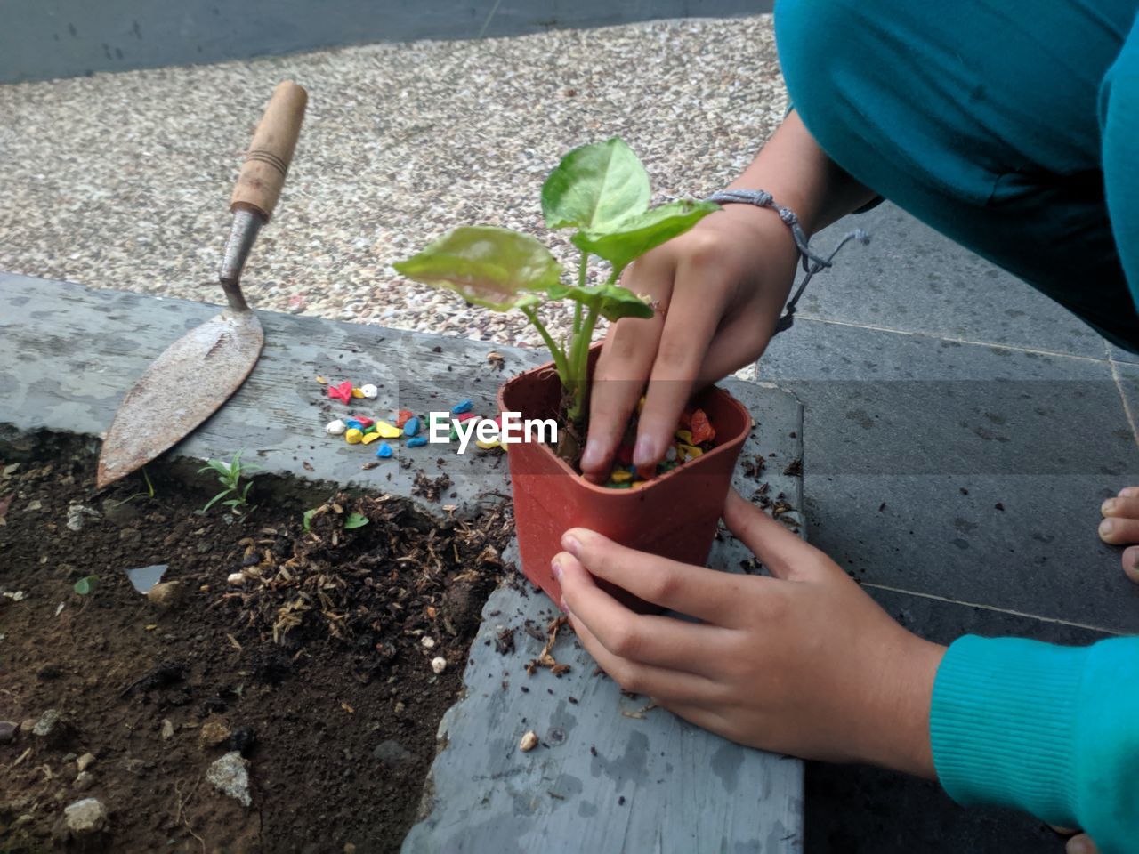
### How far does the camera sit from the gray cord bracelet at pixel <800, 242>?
about 49.5 cm

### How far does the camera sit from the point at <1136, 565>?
about 61.0 cm

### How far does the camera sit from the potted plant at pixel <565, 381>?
about 43.7 cm

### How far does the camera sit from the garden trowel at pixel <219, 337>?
about 65.7 cm

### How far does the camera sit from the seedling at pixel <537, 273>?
about 39.3 cm

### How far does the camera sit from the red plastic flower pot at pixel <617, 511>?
about 41.3 cm

